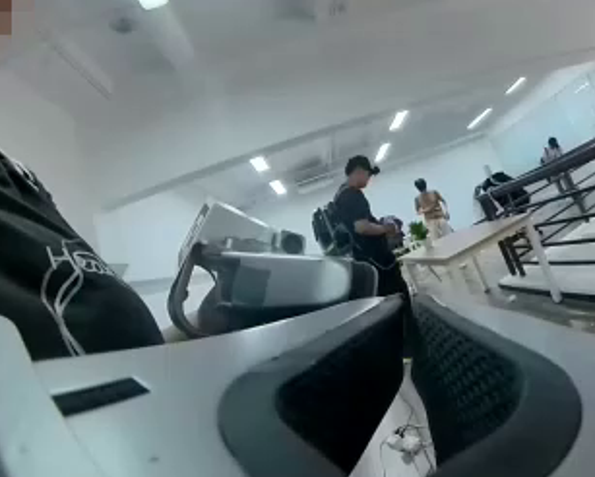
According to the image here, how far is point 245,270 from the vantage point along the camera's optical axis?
7.67 inches

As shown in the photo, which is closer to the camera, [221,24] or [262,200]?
[221,24]

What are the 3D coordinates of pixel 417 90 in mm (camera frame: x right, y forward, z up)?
(1255, 2756, 1626)

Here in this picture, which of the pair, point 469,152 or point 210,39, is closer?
point 210,39

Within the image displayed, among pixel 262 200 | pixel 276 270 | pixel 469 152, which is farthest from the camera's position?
pixel 262 200

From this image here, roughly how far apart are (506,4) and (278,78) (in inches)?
135.30

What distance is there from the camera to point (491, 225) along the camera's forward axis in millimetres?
2148

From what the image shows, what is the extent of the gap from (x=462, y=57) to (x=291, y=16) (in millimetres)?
2132

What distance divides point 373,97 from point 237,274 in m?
3.106

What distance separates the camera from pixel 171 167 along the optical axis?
3.081 meters

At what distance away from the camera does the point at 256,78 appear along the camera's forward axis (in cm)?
289.2

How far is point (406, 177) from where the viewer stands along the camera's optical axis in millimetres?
6016

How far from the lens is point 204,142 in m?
3.016

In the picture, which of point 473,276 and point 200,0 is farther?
point 473,276

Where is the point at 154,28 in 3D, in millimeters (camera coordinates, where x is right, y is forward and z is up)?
(-1449, 2294, 1740)

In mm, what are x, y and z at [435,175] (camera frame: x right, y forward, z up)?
(2921, 5760, 1298)

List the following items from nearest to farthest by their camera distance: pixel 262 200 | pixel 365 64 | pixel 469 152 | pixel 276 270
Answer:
pixel 276 270 < pixel 365 64 < pixel 469 152 < pixel 262 200

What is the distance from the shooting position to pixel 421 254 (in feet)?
8.049

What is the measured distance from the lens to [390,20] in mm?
2696

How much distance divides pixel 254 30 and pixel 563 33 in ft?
14.889

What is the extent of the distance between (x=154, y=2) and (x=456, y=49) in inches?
125.02

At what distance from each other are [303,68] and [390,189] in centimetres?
395.7

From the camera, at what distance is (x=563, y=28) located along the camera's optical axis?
2.398 m
